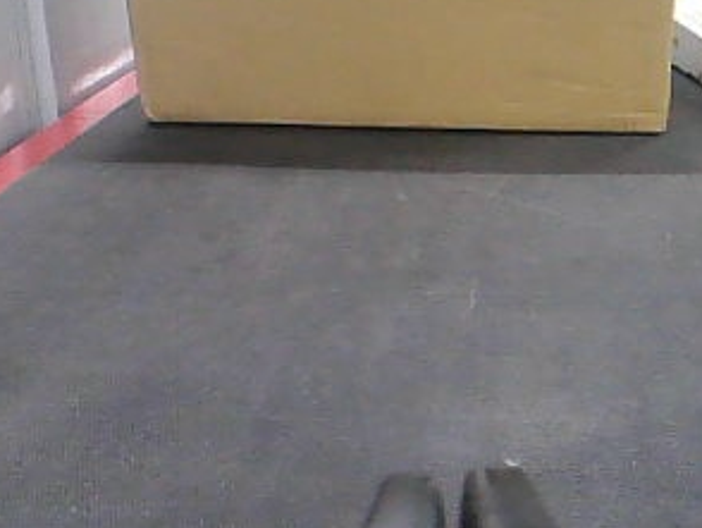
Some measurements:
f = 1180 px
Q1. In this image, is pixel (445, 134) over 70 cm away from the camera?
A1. Yes.

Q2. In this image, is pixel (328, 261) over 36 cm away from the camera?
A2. Yes.

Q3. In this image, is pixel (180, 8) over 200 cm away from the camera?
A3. No.

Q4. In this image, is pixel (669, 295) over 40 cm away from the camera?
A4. Yes.

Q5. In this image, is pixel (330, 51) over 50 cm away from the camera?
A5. Yes.

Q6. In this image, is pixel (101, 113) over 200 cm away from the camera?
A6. No.

